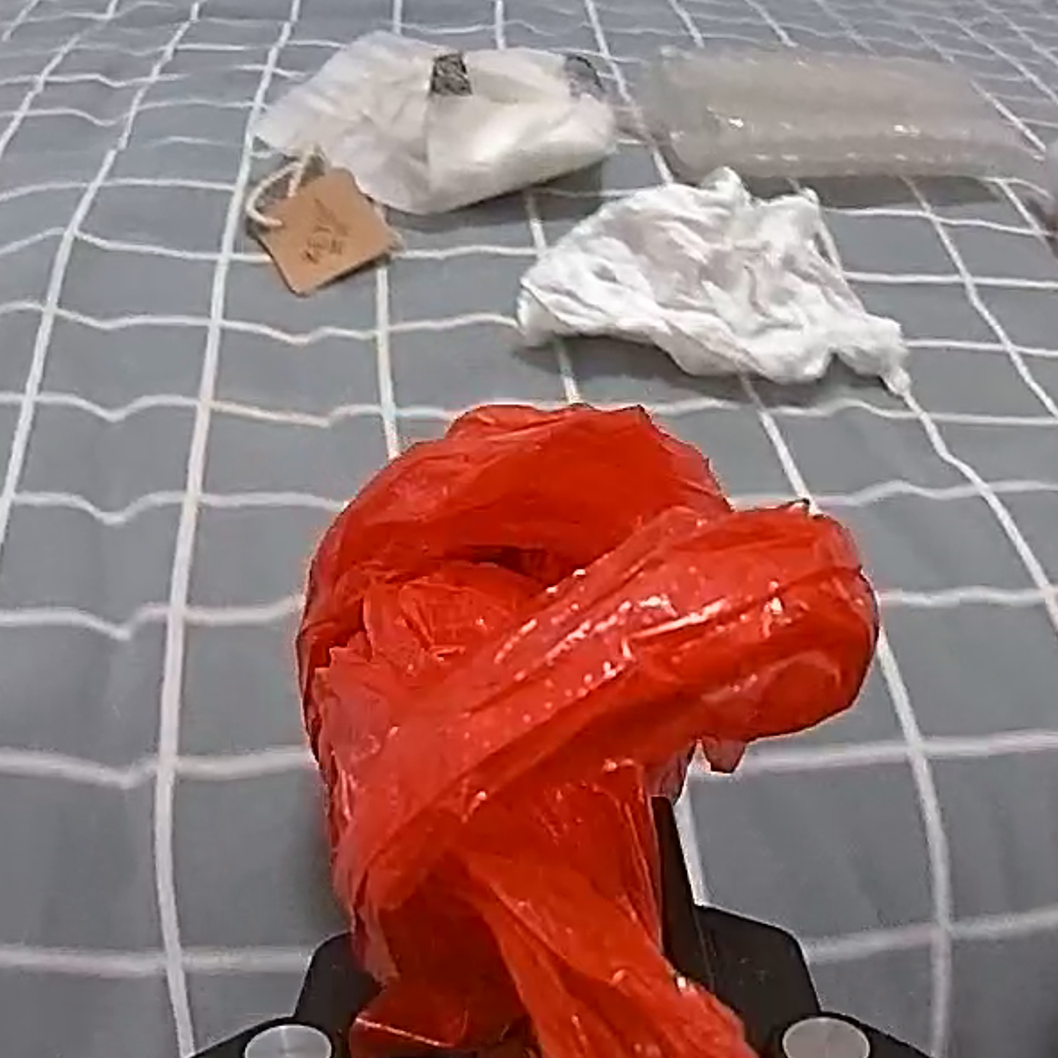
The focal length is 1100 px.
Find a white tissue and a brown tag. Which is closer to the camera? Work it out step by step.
White tissue: at (722, 278), depth: about 29.2 cm
Brown tag: at (324, 230), depth: about 32.2 cm
Depths: 29.2 < 32.2
Answer: white tissue
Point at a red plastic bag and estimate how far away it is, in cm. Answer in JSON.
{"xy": [543, 600], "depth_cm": 9.7}
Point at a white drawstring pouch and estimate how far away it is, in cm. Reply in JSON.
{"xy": [434, 131], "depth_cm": 33.3}
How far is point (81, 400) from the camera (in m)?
0.265
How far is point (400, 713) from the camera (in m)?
0.093
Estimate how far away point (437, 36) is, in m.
0.462
